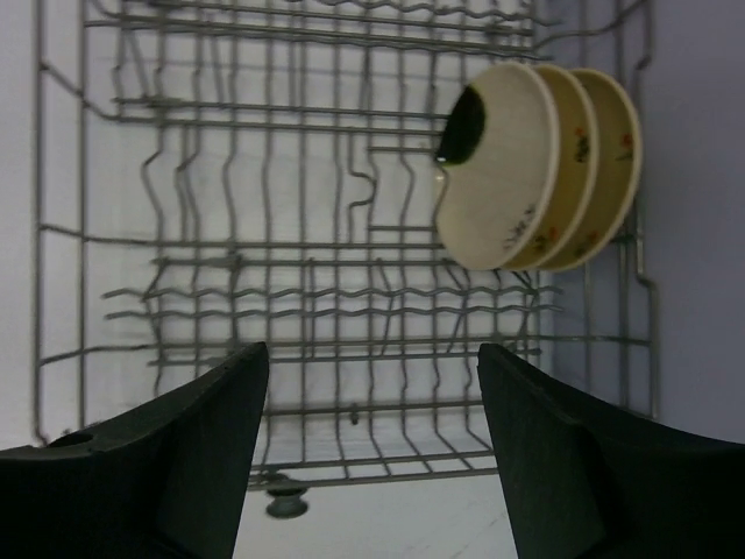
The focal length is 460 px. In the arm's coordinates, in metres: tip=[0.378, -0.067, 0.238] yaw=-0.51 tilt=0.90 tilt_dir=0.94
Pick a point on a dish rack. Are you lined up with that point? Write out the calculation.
Dish rack: at (234, 189)
Spot straight below the gripper: (332, 323)
Offset right in the image ≈ -0.082 m
Offset up in the image ≈ 0.114 m
Image right, in the arm's axes = (cos(yaw), sin(yaw)) = (cos(-0.51), sin(-0.51)) = (0.873, -0.488)
Image up, in the arm's axes = (-sin(yaw), cos(yaw)) = (0.488, 0.873)
Move = offset right × image right + offset up × image up = -0.082 × (0.873, -0.488) + 0.114 × (0.488, 0.873) = (-0.016, 0.140) m
New position = tip + move = (0.378, -0.067) + (-0.016, 0.140) = (0.362, 0.073) m
Distance to move = √((-0.016)² + 0.140²) = 0.141 m
Lined up (within 0.02 m)? 0.141 ≥ 0.02, so no
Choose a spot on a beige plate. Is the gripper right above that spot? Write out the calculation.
Beige plate: at (619, 128)
Spot straight below the gripper: (332, 323)
Offset right in the image ≈ 0.184 m
Offset up in the image ≈ 0.132 m
Image right, in the arm's axes = (cos(yaw), sin(yaw)) = (cos(-0.51), sin(-0.51)) = (0.873, -0.488)
Image up, in the arm's axes = (-sin(yaw), cos(yaw)) = (0.488, 0.873)
Move = offset right × image right + offset up × image up = 0.184 × (0.873, -0.488) + 0.132 × (0.488, 0.873) = (0.225, 0.025) m
New position = tip + move = (0.378, -0.067) + (0.225, 0.025) = (0.603, -0.042) m
Distance to move = √(0.225² + 0.025²) = 0.226 m
Lined up (within 0.02 m)? 0.226 ≥ 0.02, so no
